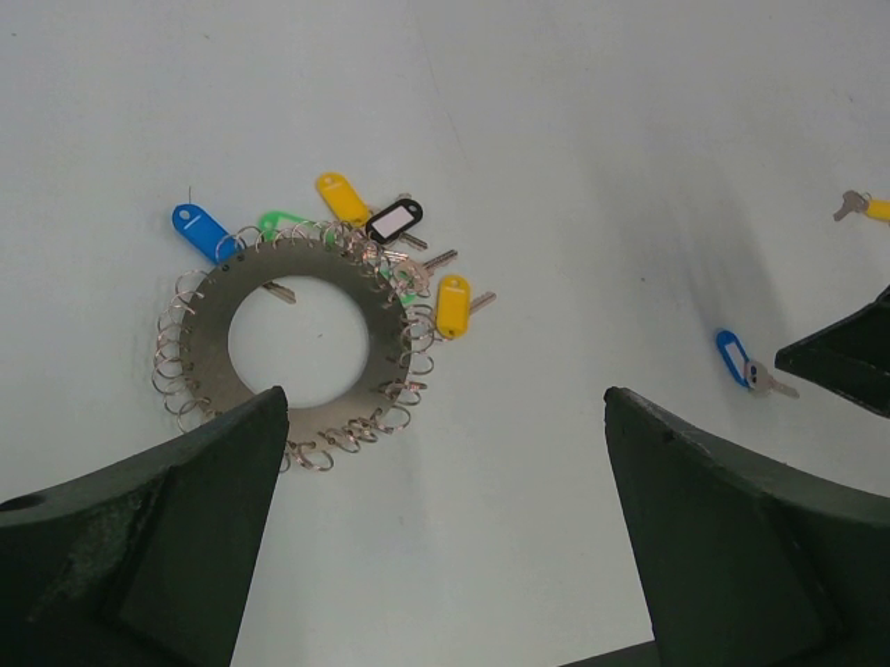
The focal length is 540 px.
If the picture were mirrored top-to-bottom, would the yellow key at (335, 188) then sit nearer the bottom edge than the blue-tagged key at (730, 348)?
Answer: yes
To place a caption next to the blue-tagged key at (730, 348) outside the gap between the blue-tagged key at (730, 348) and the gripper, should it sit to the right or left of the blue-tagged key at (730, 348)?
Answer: right
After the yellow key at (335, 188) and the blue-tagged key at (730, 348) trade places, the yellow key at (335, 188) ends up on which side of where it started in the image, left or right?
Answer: right
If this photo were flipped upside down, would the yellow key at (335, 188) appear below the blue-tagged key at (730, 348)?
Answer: yes
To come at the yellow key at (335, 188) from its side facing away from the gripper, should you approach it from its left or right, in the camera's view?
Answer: left
